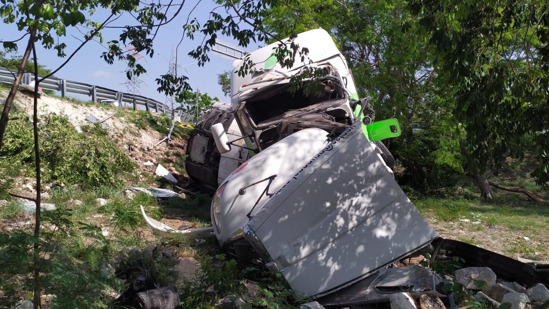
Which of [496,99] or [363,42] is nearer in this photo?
[496,99]

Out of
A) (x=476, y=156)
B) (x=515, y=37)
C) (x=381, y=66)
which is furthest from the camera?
(x=381, y=66)

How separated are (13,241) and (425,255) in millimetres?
4000

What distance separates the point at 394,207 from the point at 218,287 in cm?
196

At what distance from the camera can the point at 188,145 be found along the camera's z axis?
1017 cm

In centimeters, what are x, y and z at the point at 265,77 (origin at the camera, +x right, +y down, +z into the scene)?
(-16, -140, 818)

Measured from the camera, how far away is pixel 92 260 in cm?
341

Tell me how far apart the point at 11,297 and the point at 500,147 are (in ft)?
15.4

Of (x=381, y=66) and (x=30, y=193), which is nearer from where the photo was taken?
(x=30, y=193)

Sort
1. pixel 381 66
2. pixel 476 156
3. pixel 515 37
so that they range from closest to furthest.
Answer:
pixel 476 156 → pixel 515 37 → pixel 381 66

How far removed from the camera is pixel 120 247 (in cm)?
518

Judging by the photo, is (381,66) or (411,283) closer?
(411,283)

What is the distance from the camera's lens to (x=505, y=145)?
465 cm

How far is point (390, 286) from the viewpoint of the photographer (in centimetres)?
440

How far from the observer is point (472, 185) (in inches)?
609

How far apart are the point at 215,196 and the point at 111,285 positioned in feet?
6.92

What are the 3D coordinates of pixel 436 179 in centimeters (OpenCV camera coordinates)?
(485, 75, 1344)

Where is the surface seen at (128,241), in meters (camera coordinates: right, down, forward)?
(-1.76, 1.05, 5.36)

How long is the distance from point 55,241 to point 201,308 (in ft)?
4.42

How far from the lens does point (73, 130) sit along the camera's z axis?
31.2 feet

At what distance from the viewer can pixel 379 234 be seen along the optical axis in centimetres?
452

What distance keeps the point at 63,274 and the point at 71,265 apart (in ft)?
1.84

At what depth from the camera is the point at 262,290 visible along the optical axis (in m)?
3.70
